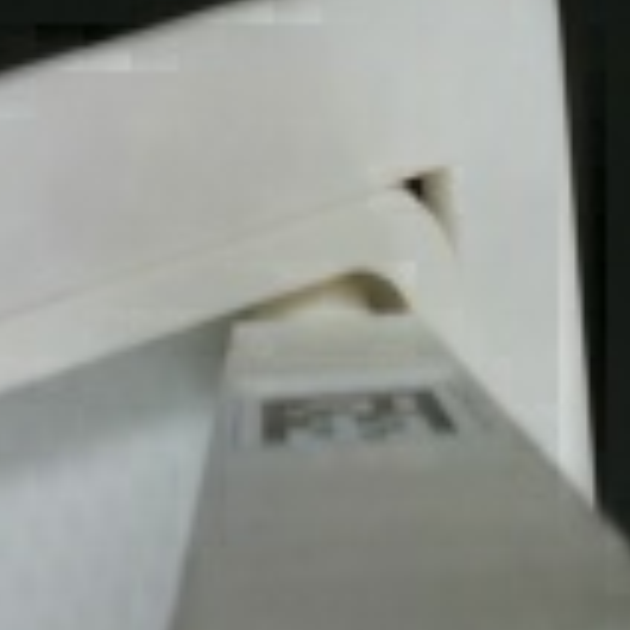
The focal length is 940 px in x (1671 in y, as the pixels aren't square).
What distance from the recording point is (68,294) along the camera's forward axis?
0.509 feet

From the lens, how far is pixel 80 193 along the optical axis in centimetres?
15.4

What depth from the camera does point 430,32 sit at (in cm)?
15.7

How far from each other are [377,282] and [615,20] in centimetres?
6.2

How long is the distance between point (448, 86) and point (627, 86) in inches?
1.96

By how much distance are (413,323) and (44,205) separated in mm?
62

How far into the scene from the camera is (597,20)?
0.185 metres

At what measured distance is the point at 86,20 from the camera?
0.176 metres

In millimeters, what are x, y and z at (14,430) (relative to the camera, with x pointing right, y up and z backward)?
(-57, -12, -182)

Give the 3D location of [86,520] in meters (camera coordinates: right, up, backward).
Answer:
(-0.045, -0.022, -0.185)

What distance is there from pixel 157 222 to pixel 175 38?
0.017 m

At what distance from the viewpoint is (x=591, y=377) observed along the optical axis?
0.193 metres

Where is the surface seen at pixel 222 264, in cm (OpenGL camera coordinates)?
(-1.5, 0.5, -15.7)

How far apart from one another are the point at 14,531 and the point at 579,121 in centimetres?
12.0

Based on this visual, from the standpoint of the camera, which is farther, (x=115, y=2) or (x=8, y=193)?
(x=115, y=2)

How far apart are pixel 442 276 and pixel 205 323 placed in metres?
0.049

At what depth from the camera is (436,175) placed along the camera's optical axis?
161 millimetres

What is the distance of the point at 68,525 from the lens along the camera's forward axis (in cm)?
18.5

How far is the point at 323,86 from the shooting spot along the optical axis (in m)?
0.156
